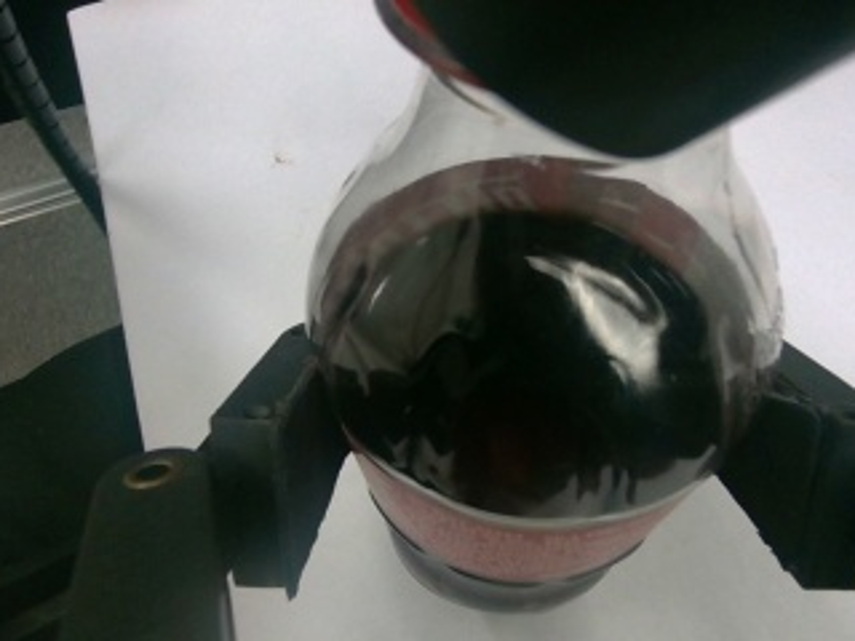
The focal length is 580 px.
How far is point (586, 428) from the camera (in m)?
0.069
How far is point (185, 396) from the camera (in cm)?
21.3
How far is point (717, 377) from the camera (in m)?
0.072
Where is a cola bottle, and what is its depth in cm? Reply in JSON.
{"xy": [546, 295], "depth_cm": 6.7}
